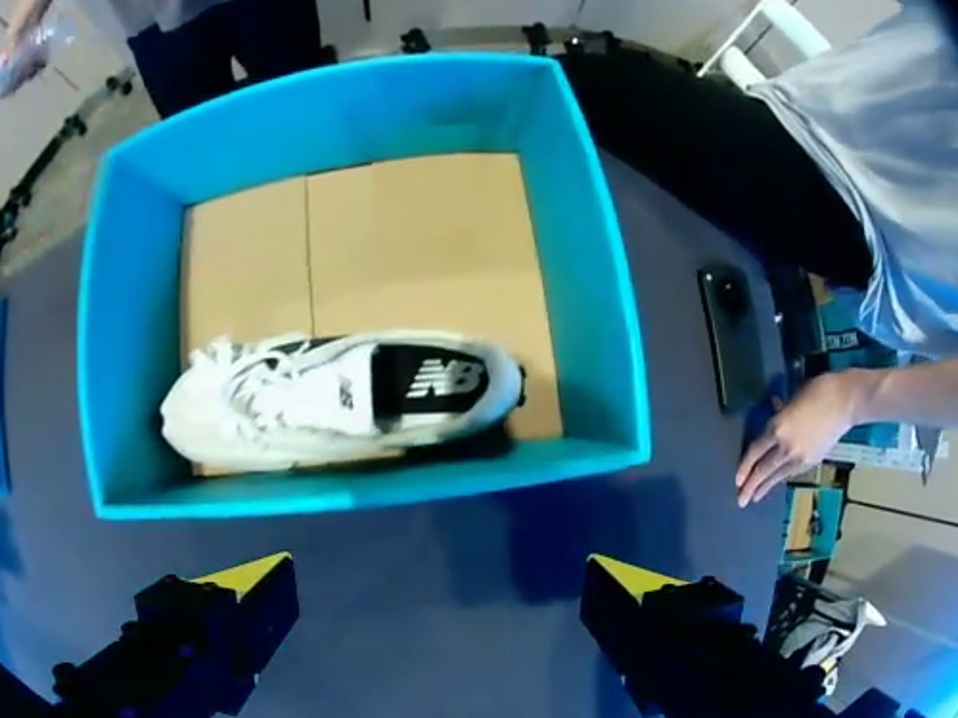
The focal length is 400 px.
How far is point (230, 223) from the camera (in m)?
0.331
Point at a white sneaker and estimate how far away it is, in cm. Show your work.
Pixel: (280, 403)
Edge pixels: (339, 340), (345, 461)
Size in the image = √((345 − 339)² + (461 − 340)²) = 121 px
True size ≈ 7.9 cm
Distance = focal length × true size ÷ size in the image = 400 × 7.9 ÷ 121 = 26.1 cm
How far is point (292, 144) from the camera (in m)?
0.279
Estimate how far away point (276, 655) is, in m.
0.349
